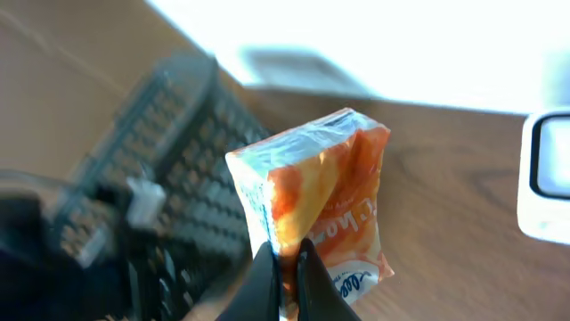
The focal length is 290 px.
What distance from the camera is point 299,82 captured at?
675 millimetres

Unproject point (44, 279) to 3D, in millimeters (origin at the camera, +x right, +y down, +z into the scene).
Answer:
(-182, 92, 219)

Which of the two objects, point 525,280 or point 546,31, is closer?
point 546,31

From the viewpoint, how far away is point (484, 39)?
0.311 m

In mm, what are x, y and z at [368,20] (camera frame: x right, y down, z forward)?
(113, -181, 377)

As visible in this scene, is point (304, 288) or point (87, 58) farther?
point (87, 58)

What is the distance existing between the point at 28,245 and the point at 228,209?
0.936 ft

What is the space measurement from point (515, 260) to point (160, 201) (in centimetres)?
42.9

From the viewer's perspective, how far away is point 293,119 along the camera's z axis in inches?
26.90

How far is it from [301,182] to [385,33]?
0.366 meters

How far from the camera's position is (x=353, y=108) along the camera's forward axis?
58.1cm

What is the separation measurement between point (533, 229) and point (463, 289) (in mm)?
100

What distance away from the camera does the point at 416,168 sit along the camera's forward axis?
43.9 cm

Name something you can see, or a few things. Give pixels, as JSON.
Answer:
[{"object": "orange tissue pack", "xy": [325, 192]}]

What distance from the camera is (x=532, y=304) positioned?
0.965 ft

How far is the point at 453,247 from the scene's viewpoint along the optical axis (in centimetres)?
36.0

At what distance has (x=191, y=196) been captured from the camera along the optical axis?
0.416 m

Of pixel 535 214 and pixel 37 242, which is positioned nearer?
pixel 37 242
